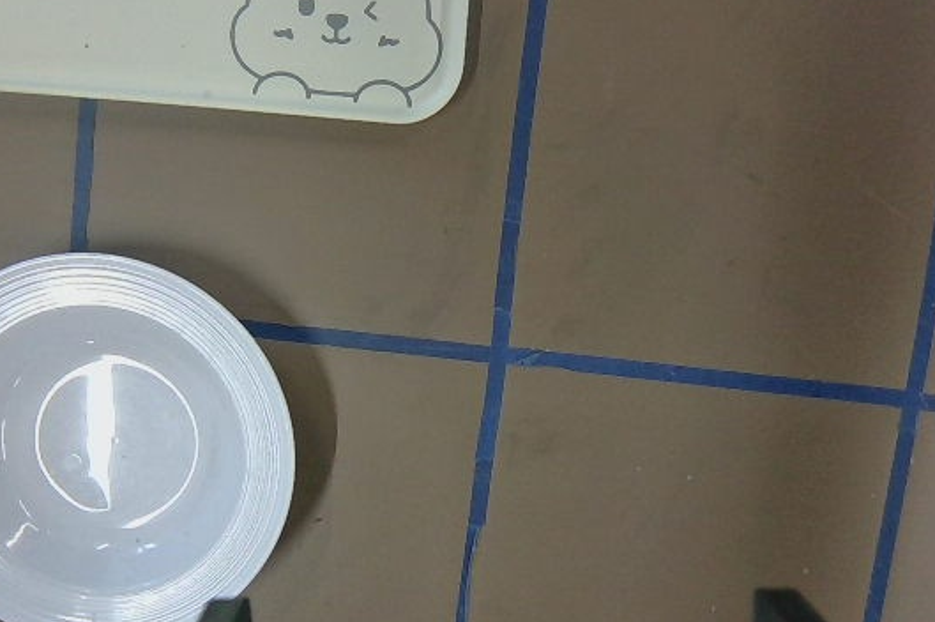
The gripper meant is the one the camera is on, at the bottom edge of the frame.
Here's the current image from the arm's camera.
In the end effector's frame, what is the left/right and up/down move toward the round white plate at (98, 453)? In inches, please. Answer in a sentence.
The gripper should go 8.3 in left and 2.3 in down.
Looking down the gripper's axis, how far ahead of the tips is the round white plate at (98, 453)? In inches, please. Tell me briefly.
12.4 in ahead.
